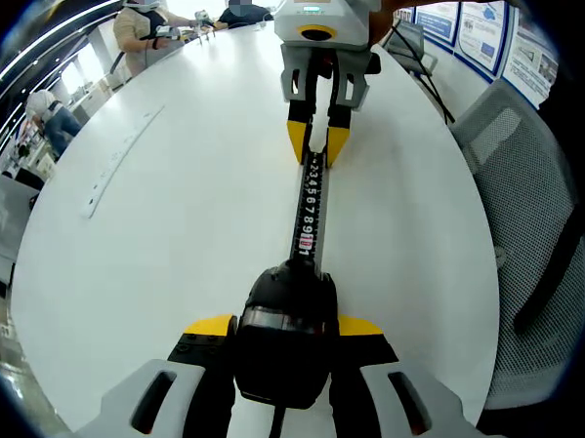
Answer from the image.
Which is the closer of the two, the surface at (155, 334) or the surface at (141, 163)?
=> The nearer one is the surface at (155, 334).
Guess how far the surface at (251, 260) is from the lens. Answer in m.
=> I'd say 0.181 meters.
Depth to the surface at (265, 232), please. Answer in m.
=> 0.194 meters or so.
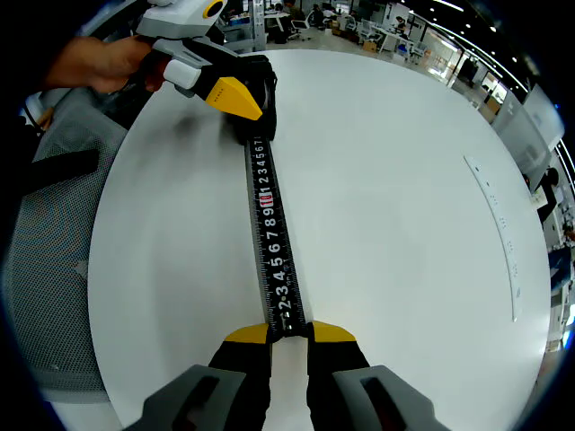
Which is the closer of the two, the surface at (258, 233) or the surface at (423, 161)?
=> The nearer one is the surface at (258, 233).
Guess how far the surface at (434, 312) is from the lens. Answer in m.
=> I'd say 0.128 meters.
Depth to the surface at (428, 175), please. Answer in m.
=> 0.183 meters or so.
